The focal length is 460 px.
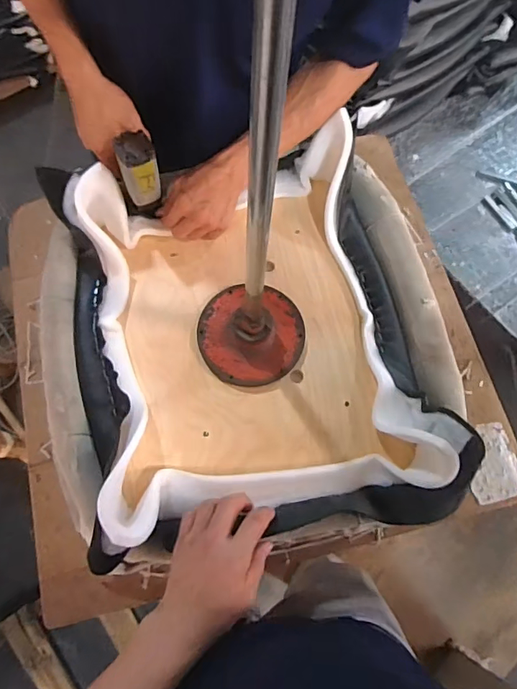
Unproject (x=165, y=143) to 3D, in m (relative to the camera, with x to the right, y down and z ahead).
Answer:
(-0.134, -0.288, 0.658)

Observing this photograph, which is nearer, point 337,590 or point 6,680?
point 337,590

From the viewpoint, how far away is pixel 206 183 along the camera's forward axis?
0.626 metres

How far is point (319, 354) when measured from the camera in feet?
2.101

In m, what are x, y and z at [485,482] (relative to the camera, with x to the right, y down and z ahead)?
(0.308, 0.188, 0.649)

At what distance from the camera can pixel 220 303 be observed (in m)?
0.653

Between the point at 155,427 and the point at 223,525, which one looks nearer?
the point at 223,525

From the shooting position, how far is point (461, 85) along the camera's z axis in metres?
1.243

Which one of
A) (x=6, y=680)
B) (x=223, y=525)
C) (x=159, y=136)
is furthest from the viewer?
(x=6, y=680)

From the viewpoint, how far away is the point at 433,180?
1.153 meters

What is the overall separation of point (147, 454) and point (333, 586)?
0.324 m

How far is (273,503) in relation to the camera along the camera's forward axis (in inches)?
22.76

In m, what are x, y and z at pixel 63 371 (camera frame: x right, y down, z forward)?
(-0.260, 0.036, 0.609)

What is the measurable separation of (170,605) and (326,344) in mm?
365

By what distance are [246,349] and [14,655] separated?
1.366m

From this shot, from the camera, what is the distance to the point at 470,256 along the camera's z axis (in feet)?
3.572

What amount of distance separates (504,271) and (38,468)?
3.387 feet

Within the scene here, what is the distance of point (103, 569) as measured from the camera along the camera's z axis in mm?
483

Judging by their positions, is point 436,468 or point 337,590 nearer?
point 436,468

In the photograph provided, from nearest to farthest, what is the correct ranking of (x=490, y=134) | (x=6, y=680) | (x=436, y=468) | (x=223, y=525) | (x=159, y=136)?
1. (x=223, y=525)
2. (x=436, y=468)
3. (x=159, y=136)
4. (x=490, y=134)
5. (x=6, y=680)

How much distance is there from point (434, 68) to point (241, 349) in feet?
2.945

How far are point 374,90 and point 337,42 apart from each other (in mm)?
477

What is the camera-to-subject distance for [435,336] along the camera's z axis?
25.01 inches
